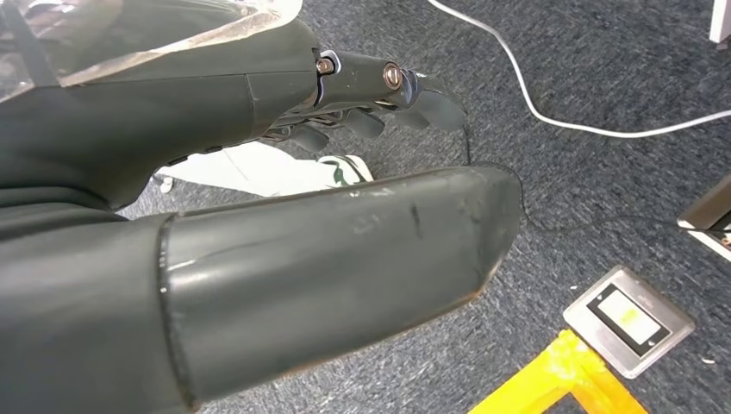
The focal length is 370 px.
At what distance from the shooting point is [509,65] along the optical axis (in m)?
0.771

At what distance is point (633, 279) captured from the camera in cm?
55.4

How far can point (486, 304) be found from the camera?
2.060 feet

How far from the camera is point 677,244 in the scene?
1.797 ft

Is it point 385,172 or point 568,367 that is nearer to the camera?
point 568,367

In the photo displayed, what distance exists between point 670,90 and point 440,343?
58.4 centimetres

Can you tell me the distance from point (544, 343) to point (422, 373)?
20.3cm

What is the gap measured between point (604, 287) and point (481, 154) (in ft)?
1.023

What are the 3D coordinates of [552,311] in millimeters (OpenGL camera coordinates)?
(293, -160, -584)

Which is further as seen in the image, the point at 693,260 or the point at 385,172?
the point at 385,172

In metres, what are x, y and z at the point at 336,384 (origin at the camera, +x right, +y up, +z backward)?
(-0.057, -0.320, -0.682)

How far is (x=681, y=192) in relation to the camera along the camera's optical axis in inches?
22.34

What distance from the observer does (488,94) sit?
0.764 m

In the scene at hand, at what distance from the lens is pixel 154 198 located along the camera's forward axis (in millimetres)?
1074

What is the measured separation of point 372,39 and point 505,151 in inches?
18.90

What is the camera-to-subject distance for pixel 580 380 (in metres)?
0.540

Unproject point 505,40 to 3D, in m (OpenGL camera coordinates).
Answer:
(0.296, 0.364, -0.792)

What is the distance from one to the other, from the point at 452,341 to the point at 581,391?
19.6 cm

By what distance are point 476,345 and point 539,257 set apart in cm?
18.0

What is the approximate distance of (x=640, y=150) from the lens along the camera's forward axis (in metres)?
0.611
